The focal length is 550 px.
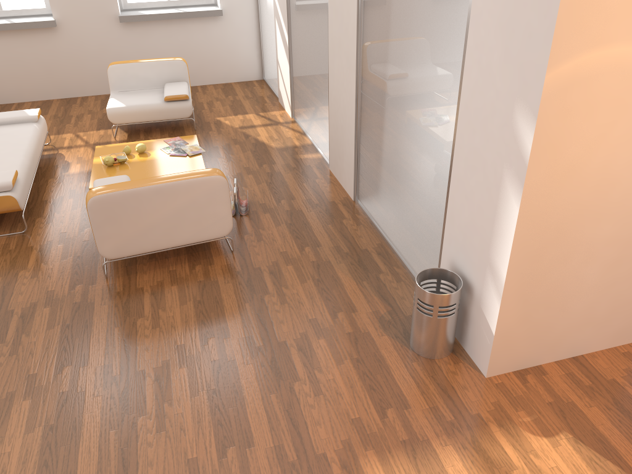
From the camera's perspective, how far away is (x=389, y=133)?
3.73 metres

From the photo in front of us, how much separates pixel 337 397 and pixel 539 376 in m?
1.09

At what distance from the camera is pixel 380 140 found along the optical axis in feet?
12.9

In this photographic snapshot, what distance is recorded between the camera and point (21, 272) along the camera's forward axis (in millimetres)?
3865

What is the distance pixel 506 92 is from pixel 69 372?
2657 mm

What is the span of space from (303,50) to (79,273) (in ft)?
10.4

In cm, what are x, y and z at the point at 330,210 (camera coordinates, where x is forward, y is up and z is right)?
(456, 22, 12)

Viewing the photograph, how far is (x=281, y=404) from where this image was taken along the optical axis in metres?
2.80

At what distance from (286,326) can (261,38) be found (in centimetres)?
556

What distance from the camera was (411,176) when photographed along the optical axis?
3.49m

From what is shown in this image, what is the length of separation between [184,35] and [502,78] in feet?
19.9

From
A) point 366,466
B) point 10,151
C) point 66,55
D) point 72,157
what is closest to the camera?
point 366,466

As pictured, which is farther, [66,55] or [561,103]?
[66,55]

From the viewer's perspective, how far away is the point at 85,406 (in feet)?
9.22

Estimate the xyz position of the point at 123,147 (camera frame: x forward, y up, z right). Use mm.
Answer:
(5453, 895, -1915)

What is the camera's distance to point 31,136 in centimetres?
520

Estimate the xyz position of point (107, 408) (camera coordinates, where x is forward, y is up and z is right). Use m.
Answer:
(2.80, -0.87, -1.06)

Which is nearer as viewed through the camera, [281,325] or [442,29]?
[442,29]

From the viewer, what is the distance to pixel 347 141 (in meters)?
4.61

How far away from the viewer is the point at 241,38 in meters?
7.67

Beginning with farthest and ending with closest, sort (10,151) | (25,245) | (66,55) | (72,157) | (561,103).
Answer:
1. (66,55)
2. (72,157)
3. (10,151)
4. (25,245)
5. (561,103)

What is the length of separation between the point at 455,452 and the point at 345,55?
119 inches

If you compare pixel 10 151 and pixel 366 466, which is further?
pixel 10 151
